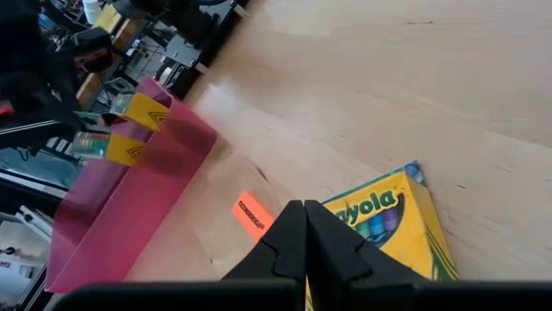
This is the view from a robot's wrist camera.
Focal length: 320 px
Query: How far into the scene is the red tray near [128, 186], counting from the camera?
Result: 338 mm
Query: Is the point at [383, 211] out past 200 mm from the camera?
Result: No
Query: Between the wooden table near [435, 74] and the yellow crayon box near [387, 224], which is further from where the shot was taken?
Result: The wooden table
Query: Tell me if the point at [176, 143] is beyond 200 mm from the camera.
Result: Yes
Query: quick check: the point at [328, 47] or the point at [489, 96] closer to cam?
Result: The point at [489, 96]
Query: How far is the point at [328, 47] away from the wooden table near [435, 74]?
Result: 122 mm
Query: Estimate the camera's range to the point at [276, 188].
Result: 266 mm
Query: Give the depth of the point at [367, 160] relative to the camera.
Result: 216 mm
